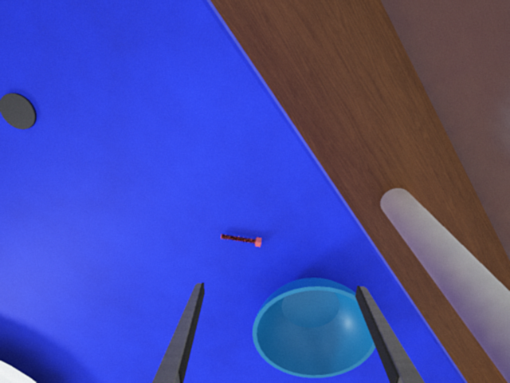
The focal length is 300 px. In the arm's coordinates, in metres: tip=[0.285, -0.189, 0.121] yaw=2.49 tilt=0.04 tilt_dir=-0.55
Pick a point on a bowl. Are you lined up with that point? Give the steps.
Bowl: at (312, 329)
Spot straight below the gripper: (277, 203)
Gap right in the picture ≈ 0.033 m
Gap up in the picture ≈ -0.109 m
Picture right, in the arm's axes = (cos(yaw), sin(yaw)) = (cos(2.49), sin(2.49)) = (-0.795, 0.606)
Picture up, in the arm's axes = (-sin(yaw), cos(yaw)) = (-0.606, -0.795)
Move = gap right × picture right + gap up × picture up = 0.033 × (-0.795, 0.606) + (-0.109) × (-0.606, -0.795) = (0.040, 0.107) m
Goal = tip + move = (0.285, -0.189) + (0.040, 0.107) = (0.325, -0.082) m
Length of the move = √(0.040² + 0.107²) = 0.114 m
Lined up (within 0.02 m)? 0.114 ≥ 0.02, so no
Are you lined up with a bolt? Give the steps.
Bolt: at (245, 239)
Spot straight below the gripper: (277, 203)
Gap right in the picture ≈ -0.021 m
Gap up in the picture ≈ -0.027 m
Picture right, in the arm's axes = (cos(yaw), sin(yaw)) = (cos(2.49), sin(2.49)) = (-0.795, 0.606)
Picture up, in the arm's axes = (-sin(yaw), cos(yaw)) = (-0.606, -0.795)
Move = gap right × picture right + gap up × picture up = -0.021 × (-0.795, 0.606) + (-0.027) × (-0.606, -0.795) = (0.033, 0.009) m
Goal = tip + move = (0.285, -0.189) + (0.033, 0.009) = (0.318, -0.180) m
Length of the move = √(0.033² + 0.009²) = 0.034 m
Lined up (within 0.02 m)? 0.034 ≥ 0.02, so no
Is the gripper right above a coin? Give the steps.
Coin: at (17, 111)
Spot straight below the gripper: (277, 203)
Gap right in the picture ≈ -0.162 m
Gap up in the picture ≈ 0.057 m
Picture right, in the arm's axes = (cos(yaw), sin(yaw)) = (cos(2.49), sin(2.49)) = (-0.795, 0.606)
Picture up, in the arm's axes = (-sin(yaw), cos(yaw)) = (-0.606, -0.795)
Move = gap right × picture right + gap up × picture up = -0.162 × (-0.795, 0.606) + 0.057 × (-0.606, -0.795) = (0.094, -0.143) m
Goal = tip + move = (0.285, -0.189) + (0.094, -0.143) = (0.379, -0.332) m
Length of the move = √(0.094² + (-0.143)²) = 0.171 m
Lined up (within 0.02 m)? 0.171 ≥ 0.02, so no
